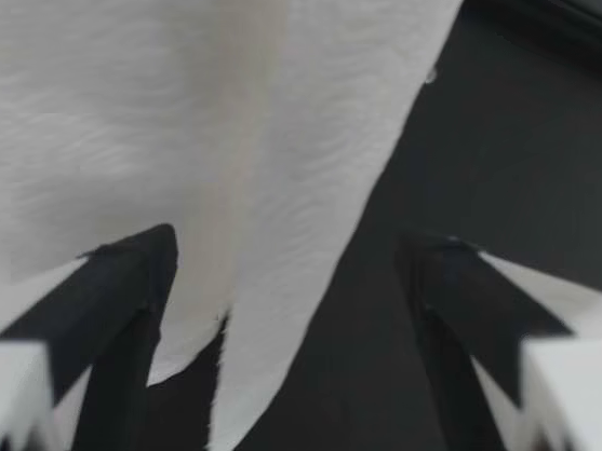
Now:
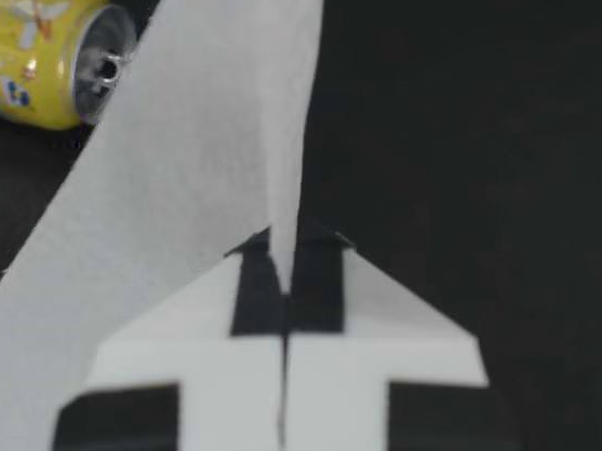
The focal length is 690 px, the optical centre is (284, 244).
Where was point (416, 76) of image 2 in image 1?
[588, 135]
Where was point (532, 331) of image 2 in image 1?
out of view
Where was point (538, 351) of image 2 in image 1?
out of view
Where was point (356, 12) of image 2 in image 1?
[540, 83]
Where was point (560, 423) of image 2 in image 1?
out of view
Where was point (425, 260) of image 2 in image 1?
out of view
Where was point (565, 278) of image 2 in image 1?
out of view
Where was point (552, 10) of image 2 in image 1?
out of view
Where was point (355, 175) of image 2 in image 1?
[562, 185]
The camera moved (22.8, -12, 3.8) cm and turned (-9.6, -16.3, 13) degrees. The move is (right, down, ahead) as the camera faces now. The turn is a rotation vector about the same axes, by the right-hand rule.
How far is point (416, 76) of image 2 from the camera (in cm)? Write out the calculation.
Same point in image 1: (588, 135)
Lens distortion: small
Corrected for the turn = (588, 135) rotated by (9.6, 16.3, -13) degrees = (832, -132)
Shift in x = 832 - 416 = 416 px
Pixels from centre = 832 - 284 = 548 px
Depth = (focal length * move right - pixels from centre * move ahead) / shift = (690 * 22.8 - 548 * 3.8) / 416 = (15732 - 2082.4) / 416 = 13649.6 / 416 = 32.8 cm
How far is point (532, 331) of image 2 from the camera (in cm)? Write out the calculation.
Same point in image 1: out of view, so can't triangulate
Estimated depth ≈ 26.4 cm
